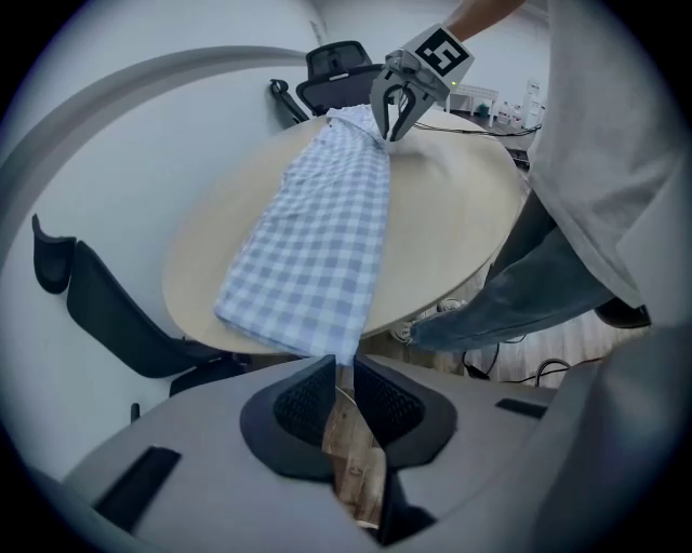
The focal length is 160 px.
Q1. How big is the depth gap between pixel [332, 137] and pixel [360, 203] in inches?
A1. 6in.

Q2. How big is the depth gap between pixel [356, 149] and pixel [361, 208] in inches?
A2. 3in.

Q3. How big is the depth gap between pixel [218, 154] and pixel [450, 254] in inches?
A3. 23in.

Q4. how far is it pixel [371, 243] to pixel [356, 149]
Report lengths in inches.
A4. 9in.

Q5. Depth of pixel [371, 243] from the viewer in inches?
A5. 6in.

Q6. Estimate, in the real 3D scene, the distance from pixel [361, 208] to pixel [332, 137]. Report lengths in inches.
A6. 12in.

